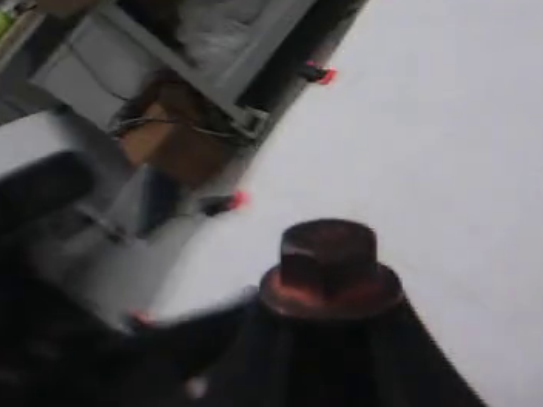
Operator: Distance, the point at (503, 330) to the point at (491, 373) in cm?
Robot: 2.6
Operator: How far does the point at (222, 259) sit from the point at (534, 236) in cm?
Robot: 34.2
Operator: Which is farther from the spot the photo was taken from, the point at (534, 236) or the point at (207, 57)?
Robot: point at (207, 57)
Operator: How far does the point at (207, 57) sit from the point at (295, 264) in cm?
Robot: 262.0
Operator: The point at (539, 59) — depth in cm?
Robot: 54.6
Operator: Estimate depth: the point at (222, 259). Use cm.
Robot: 73.4
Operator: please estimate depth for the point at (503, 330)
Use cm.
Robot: 44.7
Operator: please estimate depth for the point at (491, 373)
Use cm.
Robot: 43.9
